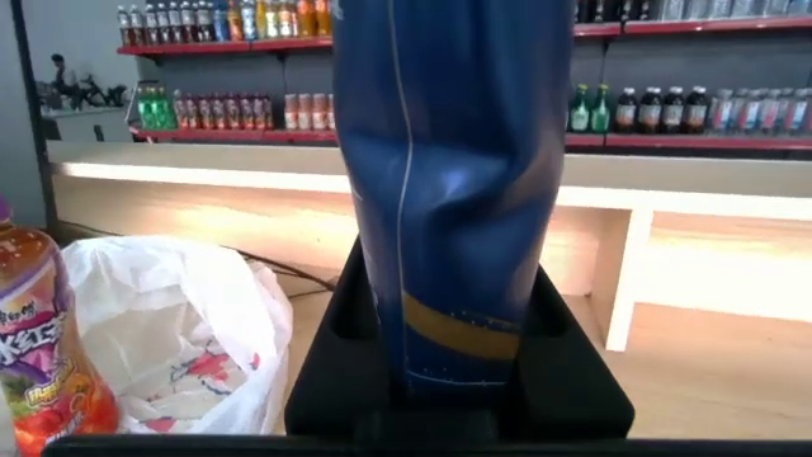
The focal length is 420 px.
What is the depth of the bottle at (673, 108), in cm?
164.5
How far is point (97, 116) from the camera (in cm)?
284.3
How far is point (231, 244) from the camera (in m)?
0.672
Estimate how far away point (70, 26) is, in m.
2.637
